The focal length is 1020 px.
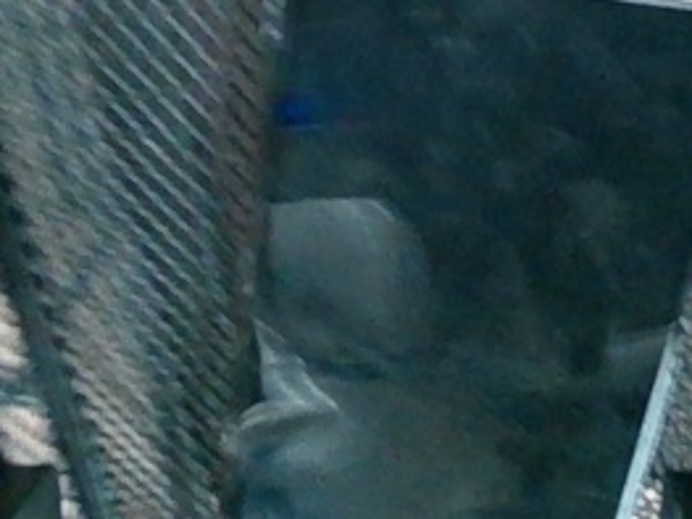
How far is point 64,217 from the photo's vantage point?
0.630 ft

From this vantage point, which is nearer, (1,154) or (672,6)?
(672,6)

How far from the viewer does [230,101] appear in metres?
0.287

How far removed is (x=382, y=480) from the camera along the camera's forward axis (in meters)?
0.195

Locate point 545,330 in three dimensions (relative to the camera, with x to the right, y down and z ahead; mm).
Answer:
(34, 12, 176)

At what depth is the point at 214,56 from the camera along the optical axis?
0.918 ft

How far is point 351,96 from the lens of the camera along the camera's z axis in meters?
0.153

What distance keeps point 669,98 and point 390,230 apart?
1.93 inches

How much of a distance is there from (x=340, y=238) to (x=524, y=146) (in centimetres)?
3.4

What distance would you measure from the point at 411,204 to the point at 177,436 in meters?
0.118

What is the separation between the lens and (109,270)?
8.63 inches

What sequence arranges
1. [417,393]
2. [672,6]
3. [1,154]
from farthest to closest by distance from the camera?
[417,393]
[1,154]
[672,6]

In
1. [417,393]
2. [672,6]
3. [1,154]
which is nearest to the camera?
[672,6]

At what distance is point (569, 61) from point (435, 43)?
20 millimetres

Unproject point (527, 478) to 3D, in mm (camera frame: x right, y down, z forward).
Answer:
(34, 40, 194)

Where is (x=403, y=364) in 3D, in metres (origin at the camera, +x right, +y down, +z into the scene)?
(0.010, 0.018, 0.181)

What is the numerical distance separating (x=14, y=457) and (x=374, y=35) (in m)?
0.087

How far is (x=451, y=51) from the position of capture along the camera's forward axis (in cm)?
14.9

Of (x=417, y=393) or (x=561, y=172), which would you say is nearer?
(x=561, y=172)

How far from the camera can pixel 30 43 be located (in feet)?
0.584

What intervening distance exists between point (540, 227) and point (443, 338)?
0.027m

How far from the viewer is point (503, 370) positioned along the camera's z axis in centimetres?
18.1
